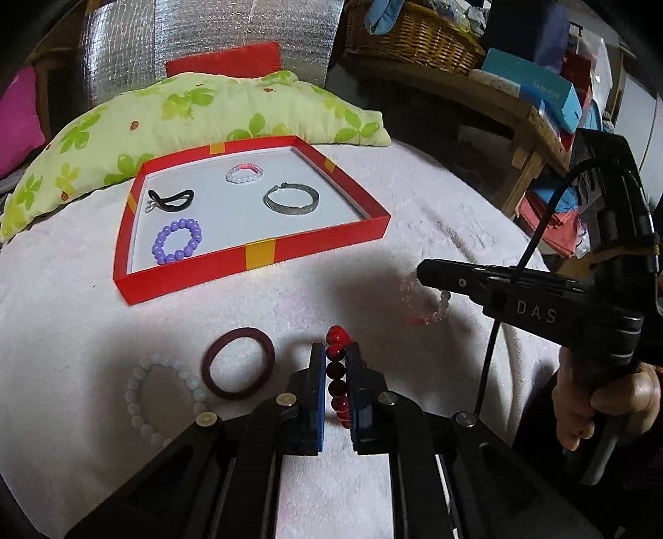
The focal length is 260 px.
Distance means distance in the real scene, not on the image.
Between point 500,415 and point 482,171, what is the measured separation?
82.6 centimetres

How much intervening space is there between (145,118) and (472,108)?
2.257 ft

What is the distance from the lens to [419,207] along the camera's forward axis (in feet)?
1.165

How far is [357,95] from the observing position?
902 mm

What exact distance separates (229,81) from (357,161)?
1.433 ft

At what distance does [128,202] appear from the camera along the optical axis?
21.1 centimetres

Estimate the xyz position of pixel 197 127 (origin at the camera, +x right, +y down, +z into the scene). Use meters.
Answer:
(-0.223, -0.261, 0.322)

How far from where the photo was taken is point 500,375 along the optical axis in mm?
190

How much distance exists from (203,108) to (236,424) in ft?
1.548

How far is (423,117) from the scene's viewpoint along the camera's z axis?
83.6 cm

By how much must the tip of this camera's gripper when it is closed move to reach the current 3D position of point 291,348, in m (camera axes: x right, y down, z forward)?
(-0.027, 0.010, 0.042)

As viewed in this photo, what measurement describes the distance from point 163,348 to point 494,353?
0.286m

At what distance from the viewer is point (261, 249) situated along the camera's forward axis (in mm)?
199

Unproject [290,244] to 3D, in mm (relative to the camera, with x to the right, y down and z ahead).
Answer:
(-34, -34, 211)

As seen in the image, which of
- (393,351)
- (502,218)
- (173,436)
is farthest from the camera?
(502,218)

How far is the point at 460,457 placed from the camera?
0.049 meters

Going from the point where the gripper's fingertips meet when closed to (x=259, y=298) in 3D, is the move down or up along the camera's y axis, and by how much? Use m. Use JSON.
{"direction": "up", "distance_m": 0.024}

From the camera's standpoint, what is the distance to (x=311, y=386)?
0.085m

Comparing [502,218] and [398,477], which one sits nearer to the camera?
[398,477]

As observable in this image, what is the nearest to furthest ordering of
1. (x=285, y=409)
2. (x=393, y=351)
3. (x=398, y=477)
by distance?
(x=398, y=477) < (x=285, y=409) < (x=393, y=351)

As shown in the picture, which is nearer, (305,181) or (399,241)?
(399,241)

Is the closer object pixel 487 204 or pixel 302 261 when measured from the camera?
pixel 302 261

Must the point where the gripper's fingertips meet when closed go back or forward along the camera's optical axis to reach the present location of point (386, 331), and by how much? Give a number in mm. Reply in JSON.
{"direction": "forward", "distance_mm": 65}

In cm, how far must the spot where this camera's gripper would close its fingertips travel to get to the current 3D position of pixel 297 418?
6.0

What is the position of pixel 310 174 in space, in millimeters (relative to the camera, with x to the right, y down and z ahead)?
(-30, -158, 341)

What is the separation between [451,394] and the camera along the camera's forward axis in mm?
169

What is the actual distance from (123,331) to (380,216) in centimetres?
27.2
